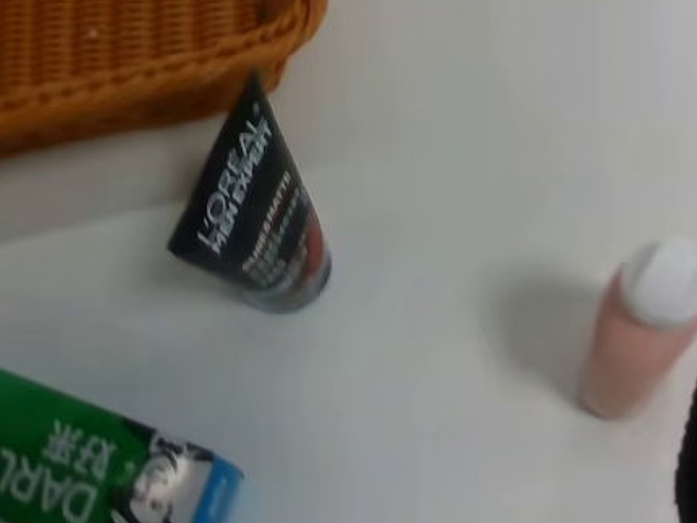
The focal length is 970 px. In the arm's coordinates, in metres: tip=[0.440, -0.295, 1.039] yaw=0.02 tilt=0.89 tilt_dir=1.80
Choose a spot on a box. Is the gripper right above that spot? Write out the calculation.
Box: at (136, 499)
Spot straight below the gripper: below the picture
Gap right in the picture ≈ -0.129 m
Gap up in the picture ≈ 0.042 m
Picture right, in the arm's axes = (cos(yaw), sin(yaw)) = (cos(0.02), sin(0.02)) = (1.000, 0.020)
Picture up, in the arm's axes = (-sin(yaw), cos(yaw)) = (-0.020, 1.000)
Move = gap right × picture right + gap up × picture up = -0.129 × (1.000, 0.020) + 0.042 × (-0.020, 1.000) = (-0.130, 0.039) m
Target = tip + move = (0.440, -0.295) + (-0.130, 0.039) = (0.310, -0.256) m
Length of the move = √((-0.130)² + 0.039²) = 0.136 m
Lined up (within 0.02 m)? 0.136 ≥ 0.02, so no
